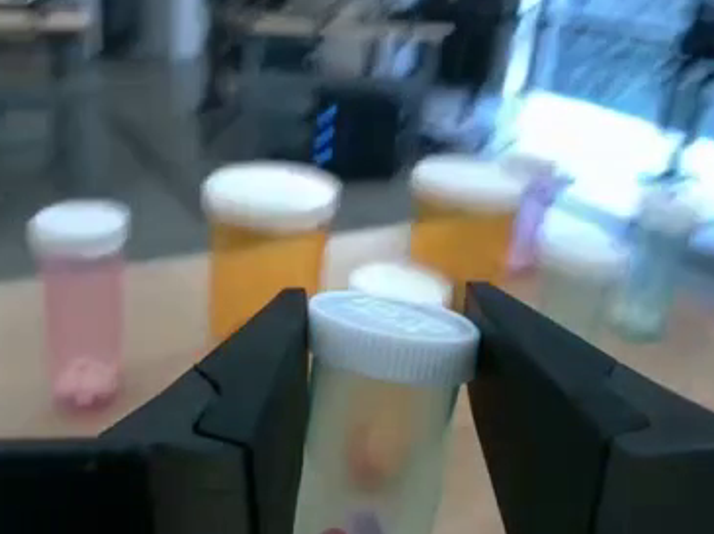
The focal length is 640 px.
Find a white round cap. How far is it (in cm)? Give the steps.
Location: (401, 343)
Edges: (309, 324), (476, 356)
Size in pixels = sqrt((476 - 309)^2 + (356 - 324)^2) = 170 px
Physical size ≈ 2.5 cm
Distance from the camera = focal length * physical size / size in pixels = 640 * 2.5 / 170 = 9.4 cm
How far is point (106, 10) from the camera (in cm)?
486.4
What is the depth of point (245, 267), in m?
0.208
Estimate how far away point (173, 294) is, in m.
0.276
